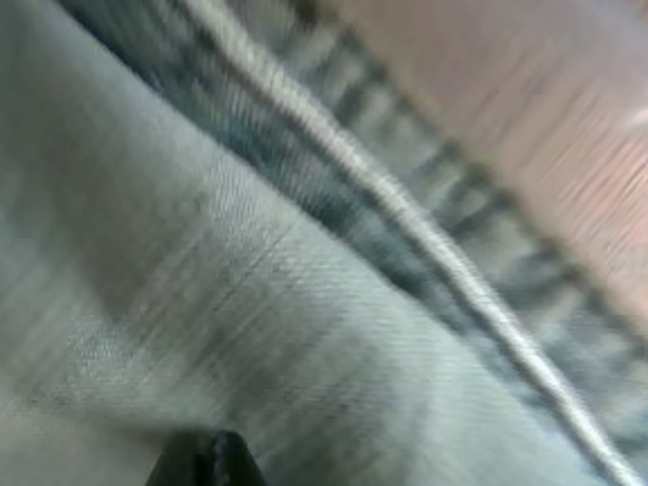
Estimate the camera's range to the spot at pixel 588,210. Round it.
Approximately 23 cm
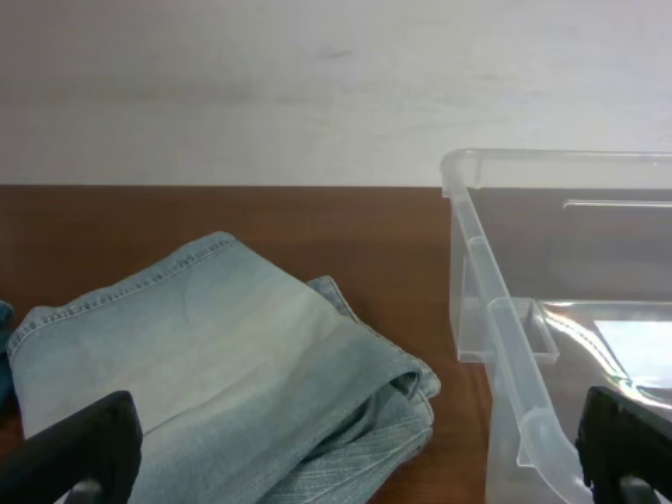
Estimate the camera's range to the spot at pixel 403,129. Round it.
Approximately 57 cm
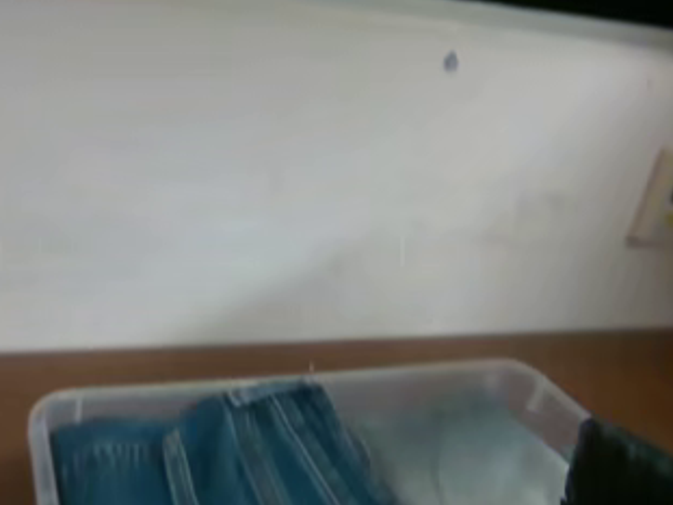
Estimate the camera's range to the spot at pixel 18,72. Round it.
Approximately 56 cm
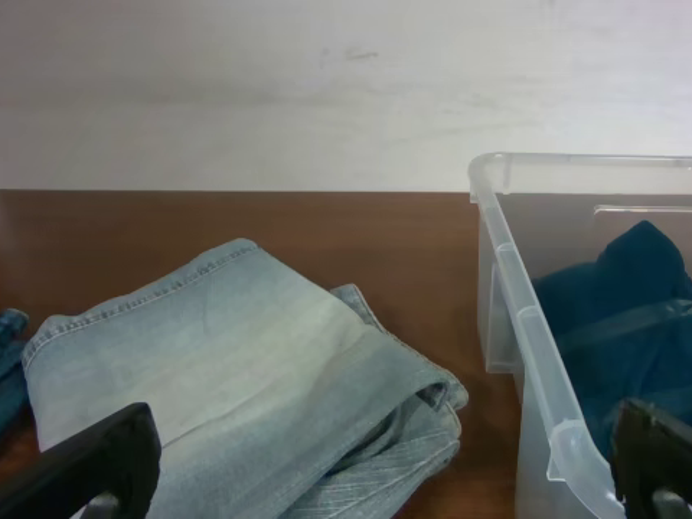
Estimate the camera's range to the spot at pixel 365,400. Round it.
Approximately 25 cm
